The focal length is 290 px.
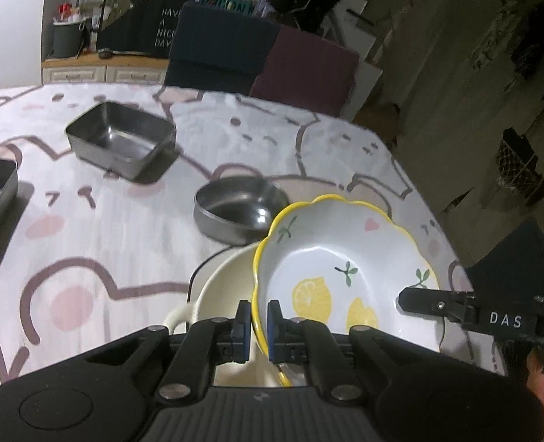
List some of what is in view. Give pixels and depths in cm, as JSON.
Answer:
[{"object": "cream handled dish", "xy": [223, 286], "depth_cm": 23.8}, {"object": "bear-print tablecloth", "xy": [86, 267], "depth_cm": 24.9}, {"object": "round steel bowl", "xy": [238, 208], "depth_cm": 36.3}]

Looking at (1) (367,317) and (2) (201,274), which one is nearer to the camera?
(1) (367,317)

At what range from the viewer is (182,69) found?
103.7 cm

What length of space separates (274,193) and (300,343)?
0.279m

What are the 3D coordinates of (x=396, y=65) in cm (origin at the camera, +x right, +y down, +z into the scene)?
(127.3, -159.7, 247.1)

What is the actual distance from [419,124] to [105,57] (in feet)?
9.429

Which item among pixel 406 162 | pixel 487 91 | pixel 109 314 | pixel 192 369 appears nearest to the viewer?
pixel 192 369

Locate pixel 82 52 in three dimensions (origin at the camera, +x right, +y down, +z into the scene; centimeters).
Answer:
(-132.9, -124.0, 150.0)

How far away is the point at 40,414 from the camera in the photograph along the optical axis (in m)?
0.036

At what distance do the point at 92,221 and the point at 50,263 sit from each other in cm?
7.0

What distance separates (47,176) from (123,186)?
11.3 cm

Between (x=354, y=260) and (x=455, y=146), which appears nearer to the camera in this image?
(x=354, y=260)

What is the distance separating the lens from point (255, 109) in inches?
22.42

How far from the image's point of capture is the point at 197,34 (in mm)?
917

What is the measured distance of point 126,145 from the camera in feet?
1.235

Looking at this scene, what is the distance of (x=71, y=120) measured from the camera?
368mm

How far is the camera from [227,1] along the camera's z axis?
1489 millimetres

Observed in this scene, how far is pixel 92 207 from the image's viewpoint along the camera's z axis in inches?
11.56
